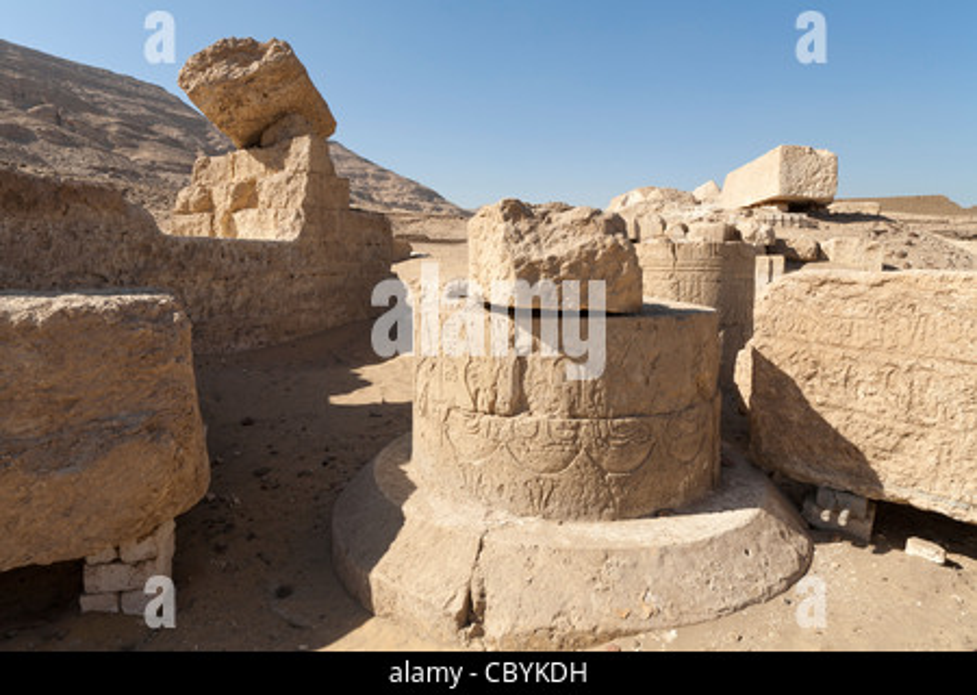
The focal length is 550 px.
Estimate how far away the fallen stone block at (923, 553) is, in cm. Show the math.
Endpoints: (905, 544), (947, 557)
True span ~ 23.0 cm
Apparent span = sqrt((947 - 905)**2 + (557 - 544)**2) = 44 px
Depth = focal length * true span / apparent span = 550 * 23.0 / 44 = 287.5 cm
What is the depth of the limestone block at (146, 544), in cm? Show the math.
Endpoints: (119, 559), (175, 529)
True span ~ 29.6 cm
Apparent span = sqrt((175 - 119)**2 + (559 - 529)**2) = 64 px
Depth = focal length * true span / apparent span = 550 * 29.6 / 64 = 254.4 cm
